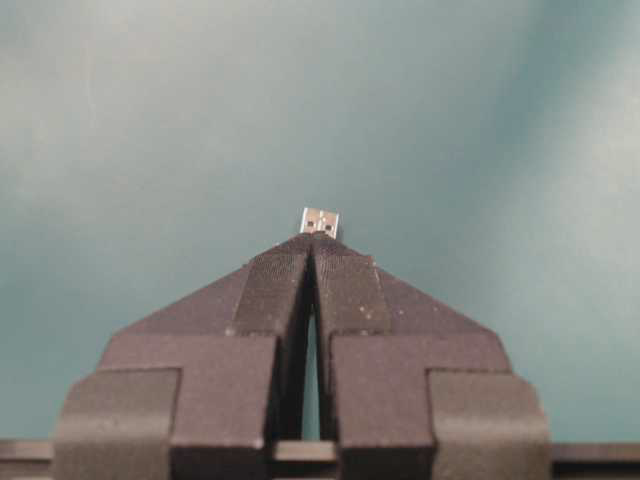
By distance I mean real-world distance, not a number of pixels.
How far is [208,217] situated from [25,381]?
7.4cm

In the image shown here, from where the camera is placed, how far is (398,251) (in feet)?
0.716

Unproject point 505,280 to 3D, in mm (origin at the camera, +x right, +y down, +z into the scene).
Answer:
(63, 11, 214)

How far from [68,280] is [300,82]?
0.354 feet

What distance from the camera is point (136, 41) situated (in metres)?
0.243

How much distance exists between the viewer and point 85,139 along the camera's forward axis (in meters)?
0.222

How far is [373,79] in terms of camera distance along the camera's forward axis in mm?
243

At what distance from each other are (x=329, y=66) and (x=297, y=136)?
34mm

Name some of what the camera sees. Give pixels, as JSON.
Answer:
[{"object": "USB cable", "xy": [320, 221]}]

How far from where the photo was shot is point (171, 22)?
24.8cm

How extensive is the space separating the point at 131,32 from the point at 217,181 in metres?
0.073

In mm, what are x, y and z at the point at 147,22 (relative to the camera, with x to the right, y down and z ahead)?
(-64, -86, 247)

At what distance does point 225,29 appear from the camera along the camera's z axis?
9.76 inches

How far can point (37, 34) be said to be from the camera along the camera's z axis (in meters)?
0.244

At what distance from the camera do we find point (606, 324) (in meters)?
0.202
